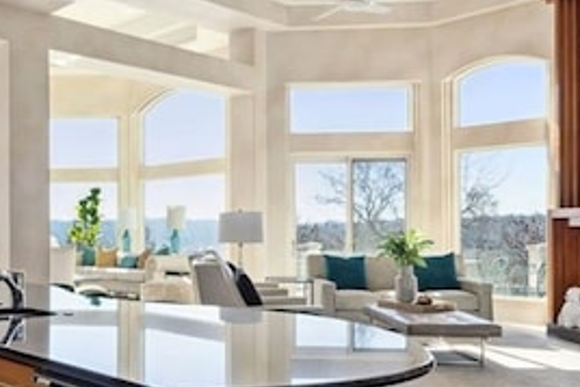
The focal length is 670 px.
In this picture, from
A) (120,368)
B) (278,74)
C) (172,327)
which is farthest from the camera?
(278,74)

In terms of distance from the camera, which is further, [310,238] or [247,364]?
[310,238]

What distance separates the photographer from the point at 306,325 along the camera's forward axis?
230 centimetres

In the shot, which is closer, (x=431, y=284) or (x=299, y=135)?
(x=431, y=284)

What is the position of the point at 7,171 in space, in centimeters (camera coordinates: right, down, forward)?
(-270, -22, 609)

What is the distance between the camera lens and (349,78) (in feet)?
30.8

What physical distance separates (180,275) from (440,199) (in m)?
3.76

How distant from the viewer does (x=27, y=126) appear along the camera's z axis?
6.21m

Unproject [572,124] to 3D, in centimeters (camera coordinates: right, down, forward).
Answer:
(285, -69, 793)

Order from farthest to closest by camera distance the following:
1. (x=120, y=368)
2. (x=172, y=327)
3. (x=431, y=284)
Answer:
(x=431, y=284), (x=172, y=327), (x=120, y=368)

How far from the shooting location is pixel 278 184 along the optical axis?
9.31m

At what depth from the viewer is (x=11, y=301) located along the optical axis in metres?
2.65

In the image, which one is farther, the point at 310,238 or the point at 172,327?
the point at 310,238

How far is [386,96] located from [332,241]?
2.08 m

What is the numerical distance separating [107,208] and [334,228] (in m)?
4.30

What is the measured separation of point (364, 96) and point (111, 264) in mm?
4653

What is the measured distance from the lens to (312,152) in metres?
9.46

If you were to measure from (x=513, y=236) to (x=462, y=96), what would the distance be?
1.90 meters

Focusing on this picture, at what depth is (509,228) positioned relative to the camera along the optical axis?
904 centimetres

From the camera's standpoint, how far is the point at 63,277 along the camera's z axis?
769cm

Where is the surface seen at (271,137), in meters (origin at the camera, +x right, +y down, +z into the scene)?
(-0.30, -0.74, 9.32)

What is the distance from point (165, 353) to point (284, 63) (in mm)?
7974

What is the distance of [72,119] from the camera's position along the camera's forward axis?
11607 mm
